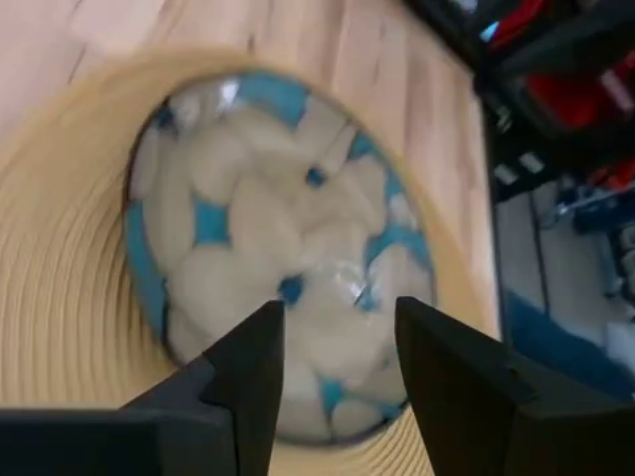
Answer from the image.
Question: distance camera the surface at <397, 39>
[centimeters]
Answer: Looks like 46.4 cm.

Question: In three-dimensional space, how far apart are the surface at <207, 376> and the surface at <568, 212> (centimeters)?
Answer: Approximately 321.3 cm.

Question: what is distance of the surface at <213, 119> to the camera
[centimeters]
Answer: That's 23.3 cm.

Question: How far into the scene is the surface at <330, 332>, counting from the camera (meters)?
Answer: The camera is 0.245 m from the surface at <330, 332>.

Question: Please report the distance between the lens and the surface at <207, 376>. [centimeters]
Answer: It's 6.4 cm away.

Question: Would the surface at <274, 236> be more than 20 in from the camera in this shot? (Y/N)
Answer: N.

